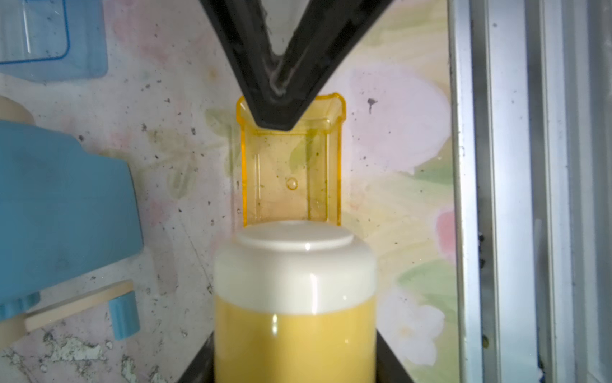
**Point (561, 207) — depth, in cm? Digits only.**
14.0

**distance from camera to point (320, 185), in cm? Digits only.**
13.7

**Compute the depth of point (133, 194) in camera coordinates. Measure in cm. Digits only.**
13.0

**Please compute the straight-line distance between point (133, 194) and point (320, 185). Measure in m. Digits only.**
0.104

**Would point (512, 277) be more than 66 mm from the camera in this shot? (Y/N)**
Y

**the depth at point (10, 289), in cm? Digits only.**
6.8

